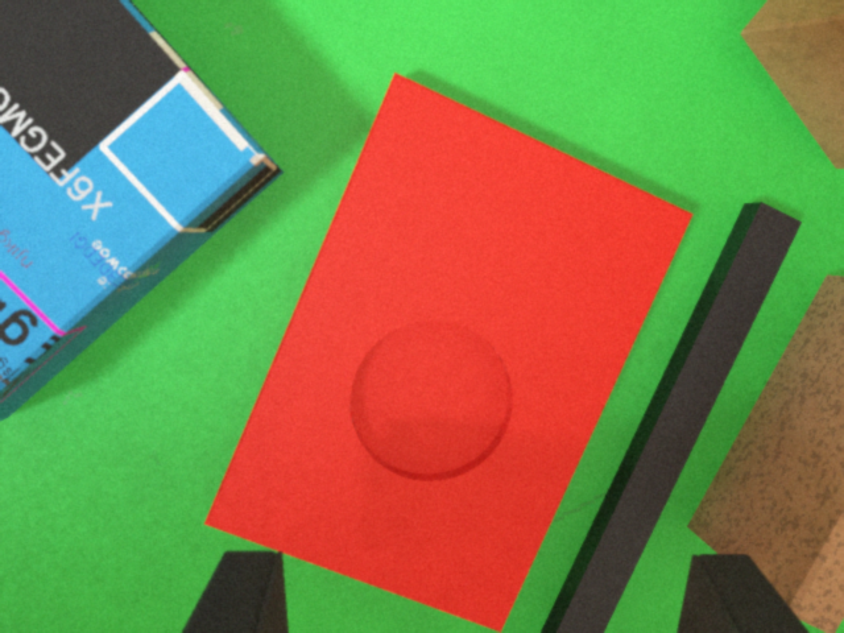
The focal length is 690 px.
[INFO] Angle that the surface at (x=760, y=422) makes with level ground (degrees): 90
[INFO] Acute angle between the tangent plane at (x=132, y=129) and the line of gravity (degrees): 90
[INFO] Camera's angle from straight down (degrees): 9
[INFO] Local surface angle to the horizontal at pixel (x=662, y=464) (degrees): 0
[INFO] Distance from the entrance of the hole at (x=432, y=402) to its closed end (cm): 0.4
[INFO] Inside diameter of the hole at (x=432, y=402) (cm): 3.0
